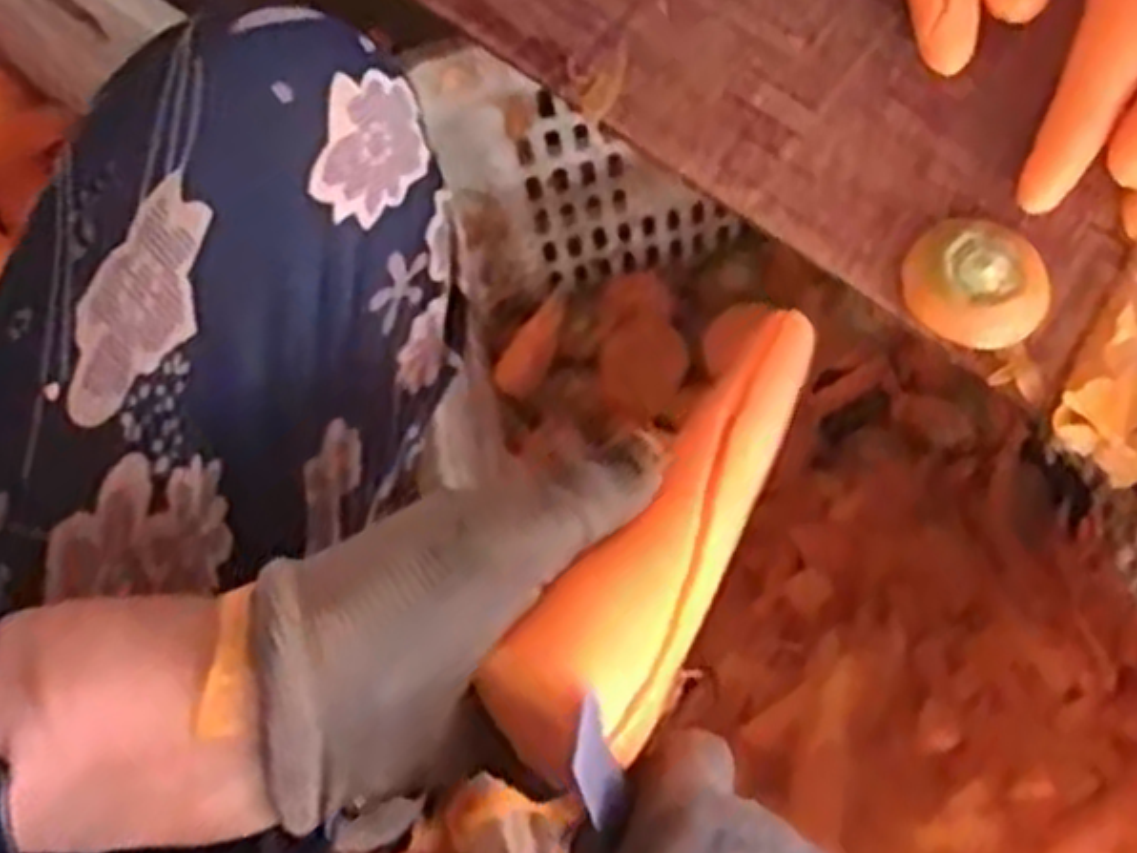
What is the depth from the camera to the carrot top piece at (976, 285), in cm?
49.9
